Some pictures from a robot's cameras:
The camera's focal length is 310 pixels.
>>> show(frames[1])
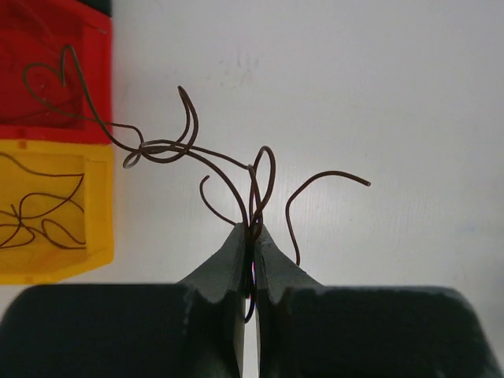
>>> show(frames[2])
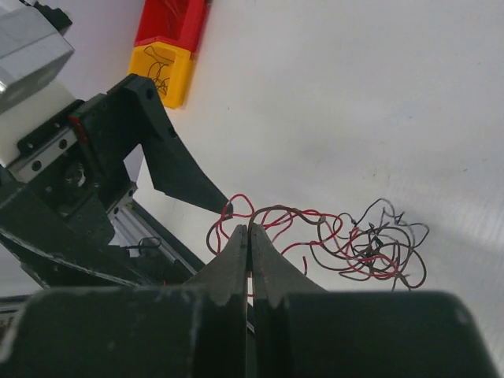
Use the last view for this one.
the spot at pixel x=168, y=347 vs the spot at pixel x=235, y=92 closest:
the spot at pixel x=168, y=347
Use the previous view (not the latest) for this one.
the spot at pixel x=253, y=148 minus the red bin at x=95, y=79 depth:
7 cm
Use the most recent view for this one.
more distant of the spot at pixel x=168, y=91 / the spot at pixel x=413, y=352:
the spot at pixel x=168, y=91
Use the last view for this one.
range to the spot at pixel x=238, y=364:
7 cm
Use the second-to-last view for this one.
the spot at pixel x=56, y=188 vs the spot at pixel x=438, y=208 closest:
the spot at pixel x=56, y=188
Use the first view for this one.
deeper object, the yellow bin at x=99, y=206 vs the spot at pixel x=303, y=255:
the spot at pixel x=303, y=255
